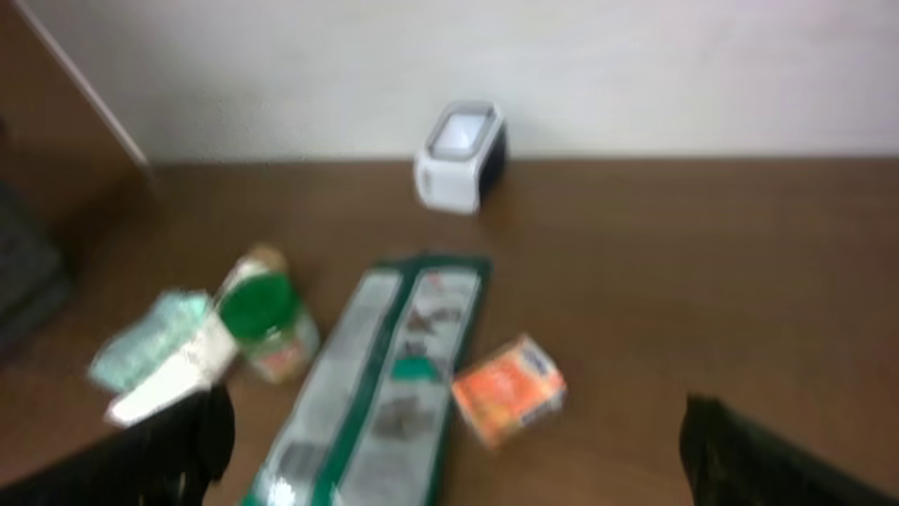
the orange packet @ <510, 388> lateral position vs fingertips (m)	0.047 to the right
end effector to the orange packet @ <510, 388> axial (m)	0.192
